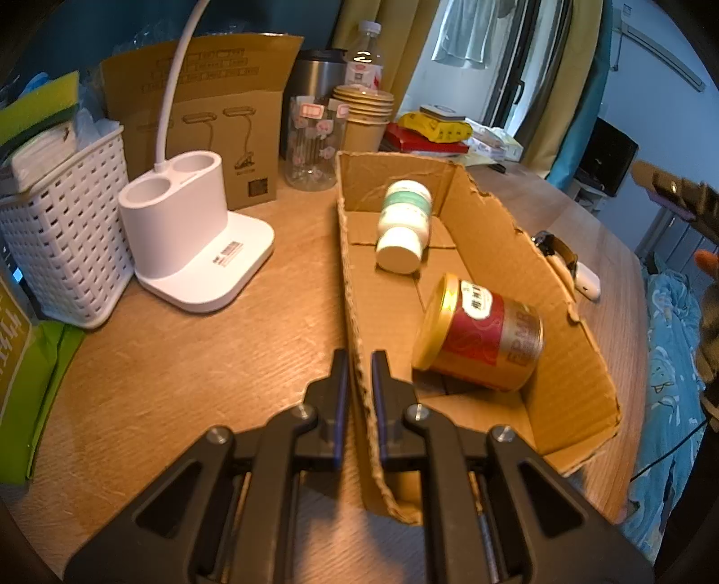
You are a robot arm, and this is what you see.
How far is point column 425, row 155 from me, looking through this camera? Answer in cm. Answer: 42.0
Point column 482, row 98 or the worktop at column 188, row 360, farther from camera? Answer: point column 482, row 98
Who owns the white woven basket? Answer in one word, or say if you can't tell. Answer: Unknown
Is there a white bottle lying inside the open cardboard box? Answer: Yes, a white bottle is lying in the open cardboard box.
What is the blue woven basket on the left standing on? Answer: The basket is white; it's on the table.
Which of these two is further from the camera: point column 228, row 400, point column 344, row 84? Answer: point column 344, row 84
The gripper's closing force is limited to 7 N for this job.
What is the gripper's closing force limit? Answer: The closing force limit is 7 N.
